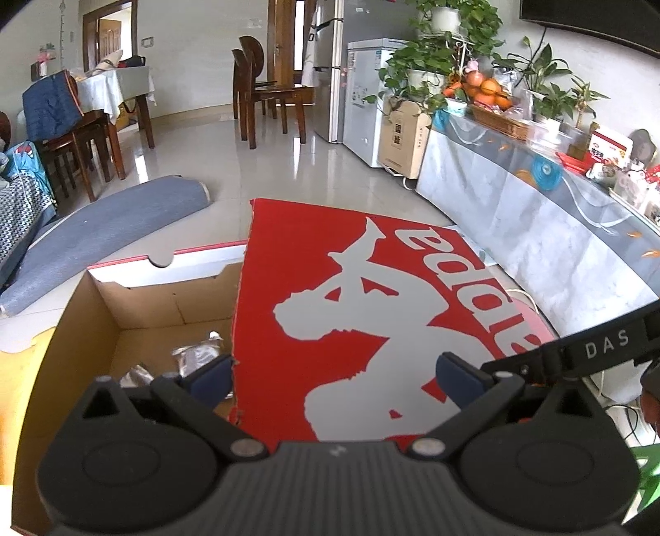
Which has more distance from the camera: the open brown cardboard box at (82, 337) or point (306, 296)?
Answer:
The open brown cardboard box at (82, 337)
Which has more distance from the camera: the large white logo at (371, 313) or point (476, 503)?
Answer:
The large white logo at (371, 313)
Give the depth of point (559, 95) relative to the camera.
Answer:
Approx. 73.2 centimeters
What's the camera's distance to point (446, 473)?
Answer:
Approx. 4.8 centimeters
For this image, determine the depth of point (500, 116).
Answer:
Approx. 83.1 centimeters
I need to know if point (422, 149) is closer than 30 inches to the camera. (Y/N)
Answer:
N
